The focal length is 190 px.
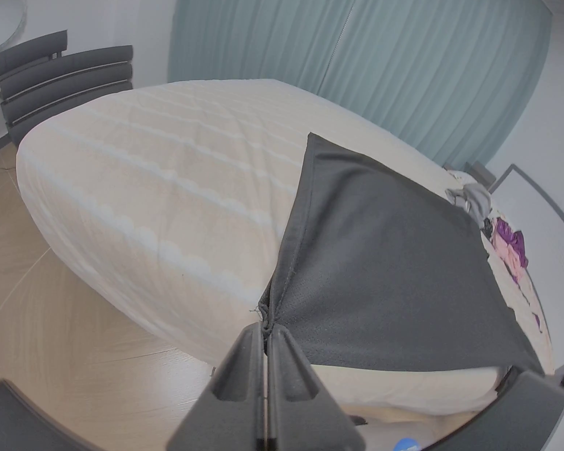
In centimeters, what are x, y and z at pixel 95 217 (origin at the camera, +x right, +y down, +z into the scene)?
(-18.7, -1.0, 13.8)

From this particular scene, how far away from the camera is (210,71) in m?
1.472

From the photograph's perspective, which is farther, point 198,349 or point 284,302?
point 198,349

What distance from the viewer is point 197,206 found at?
0.175 metres

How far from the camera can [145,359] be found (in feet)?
1.103

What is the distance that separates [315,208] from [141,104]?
0.418m

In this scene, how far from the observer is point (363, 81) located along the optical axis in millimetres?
1237

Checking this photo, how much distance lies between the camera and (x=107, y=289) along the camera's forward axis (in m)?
0.223

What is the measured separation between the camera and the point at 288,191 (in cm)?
24.1

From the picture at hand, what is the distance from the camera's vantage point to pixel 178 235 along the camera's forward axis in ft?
0.494

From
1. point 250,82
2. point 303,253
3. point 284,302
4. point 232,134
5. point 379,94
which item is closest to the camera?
point 284,302

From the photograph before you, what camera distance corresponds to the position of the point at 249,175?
0.235 m

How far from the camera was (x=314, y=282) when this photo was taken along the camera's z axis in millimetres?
156

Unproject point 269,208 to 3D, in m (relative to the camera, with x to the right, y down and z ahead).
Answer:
(-0.014, -0.018, 0.207)

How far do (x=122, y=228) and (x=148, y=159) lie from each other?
0.334 ft

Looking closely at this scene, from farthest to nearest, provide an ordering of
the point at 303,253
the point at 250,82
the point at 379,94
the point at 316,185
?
the point at 379,94 > the point at 250,82 > the point at 316,185 > the point at 303,253

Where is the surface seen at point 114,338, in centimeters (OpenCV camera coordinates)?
(-43.4, 29.6, 33.1)

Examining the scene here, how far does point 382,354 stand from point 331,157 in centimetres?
31.2

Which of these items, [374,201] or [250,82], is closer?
[374,201]

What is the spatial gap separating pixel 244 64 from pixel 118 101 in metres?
1.602

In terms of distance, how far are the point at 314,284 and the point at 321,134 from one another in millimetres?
422

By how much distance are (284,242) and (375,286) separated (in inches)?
4.00

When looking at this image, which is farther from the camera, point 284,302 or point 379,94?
point 379,94
